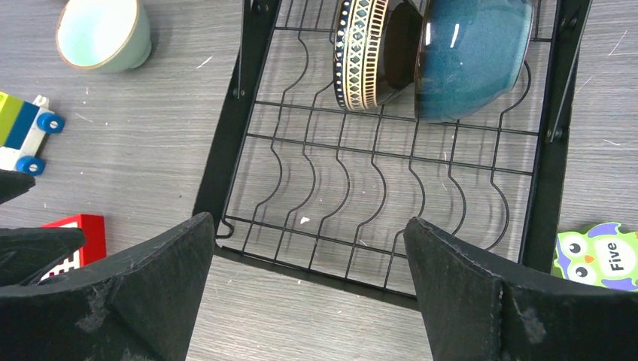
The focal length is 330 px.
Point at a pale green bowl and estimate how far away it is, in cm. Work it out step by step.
Pixel: (102, 34)
Opposite edges: (56, 36), (150, 36)
Span in pixels = 150 - 56 = 94 px
Real span ≈ 11.3 cm
Distance = focal length × real span / span in pixels = 330 × 11.3 / 94 = 39.7 cm
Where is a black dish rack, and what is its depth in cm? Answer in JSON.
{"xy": [322, 173], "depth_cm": 34.4}
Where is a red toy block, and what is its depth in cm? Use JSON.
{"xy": [89, 222], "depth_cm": 38.7}
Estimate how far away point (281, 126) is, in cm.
36.7
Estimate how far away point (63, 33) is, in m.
0.40
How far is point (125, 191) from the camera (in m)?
0.41
